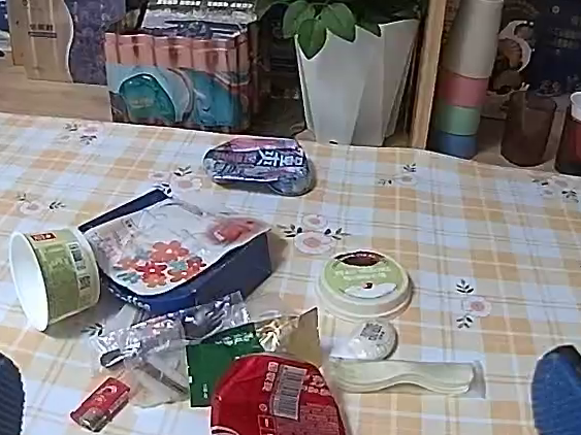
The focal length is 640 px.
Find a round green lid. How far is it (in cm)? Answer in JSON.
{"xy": [364, 286], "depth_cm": 56.1}
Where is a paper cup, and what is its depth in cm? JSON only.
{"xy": [55, 277], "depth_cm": 48.2}
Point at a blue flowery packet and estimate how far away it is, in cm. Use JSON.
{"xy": [174, 266], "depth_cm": 54.2}
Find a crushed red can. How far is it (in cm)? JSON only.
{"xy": [279, 423], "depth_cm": 40.9}
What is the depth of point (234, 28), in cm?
91.2
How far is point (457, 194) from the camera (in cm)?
73.6
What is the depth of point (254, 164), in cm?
73.5
